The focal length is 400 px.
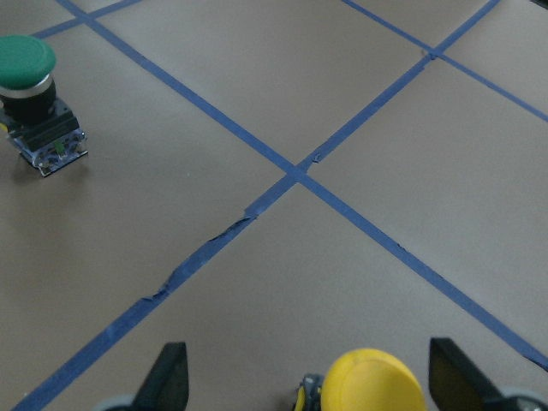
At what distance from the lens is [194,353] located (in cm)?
21.2

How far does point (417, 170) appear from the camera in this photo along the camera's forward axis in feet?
1.029

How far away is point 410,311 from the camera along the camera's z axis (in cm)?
24.6

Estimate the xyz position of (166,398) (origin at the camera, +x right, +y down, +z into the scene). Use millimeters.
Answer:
(-33, 58, 119)

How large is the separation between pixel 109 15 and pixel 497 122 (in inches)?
14.37

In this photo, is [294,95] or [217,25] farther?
[217,25]

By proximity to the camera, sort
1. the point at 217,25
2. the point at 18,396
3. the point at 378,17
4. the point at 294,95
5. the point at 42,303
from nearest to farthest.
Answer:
the point at 18,396 → the point at 42,303 → the point at 294,95 → the point at 217,25 → the point at 378,17

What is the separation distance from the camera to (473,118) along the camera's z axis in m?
0.362

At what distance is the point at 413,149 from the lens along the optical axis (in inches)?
12.82

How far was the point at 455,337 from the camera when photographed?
9.48 inches

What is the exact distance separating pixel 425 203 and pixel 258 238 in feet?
0.431

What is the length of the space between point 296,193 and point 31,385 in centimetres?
18.7

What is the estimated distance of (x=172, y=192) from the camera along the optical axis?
265mm

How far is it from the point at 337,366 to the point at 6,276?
0.609 feet

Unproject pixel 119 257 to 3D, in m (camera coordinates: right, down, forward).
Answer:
(-0.092, 0.030, 0.234)

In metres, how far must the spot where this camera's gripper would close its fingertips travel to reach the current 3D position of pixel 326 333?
0.073

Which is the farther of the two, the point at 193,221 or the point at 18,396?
the point at 193,221

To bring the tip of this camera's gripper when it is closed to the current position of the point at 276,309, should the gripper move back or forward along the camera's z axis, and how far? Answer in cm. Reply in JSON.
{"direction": "forward", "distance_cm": 7.2}

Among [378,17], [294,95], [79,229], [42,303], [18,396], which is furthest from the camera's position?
[378,17]

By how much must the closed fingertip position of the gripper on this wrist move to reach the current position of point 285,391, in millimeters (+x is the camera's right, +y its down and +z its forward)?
(-7, 40, 49)

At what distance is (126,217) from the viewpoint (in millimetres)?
249

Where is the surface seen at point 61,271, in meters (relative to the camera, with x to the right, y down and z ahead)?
(-0.121, 0.037, 0.223)

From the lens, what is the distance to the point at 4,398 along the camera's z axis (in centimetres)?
18.6

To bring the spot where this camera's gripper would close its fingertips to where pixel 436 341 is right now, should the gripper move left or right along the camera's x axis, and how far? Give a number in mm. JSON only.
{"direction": "right", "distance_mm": 45}

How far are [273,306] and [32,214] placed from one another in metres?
0.155

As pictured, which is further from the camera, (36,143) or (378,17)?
(378,17)

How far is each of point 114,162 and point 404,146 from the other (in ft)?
0.731
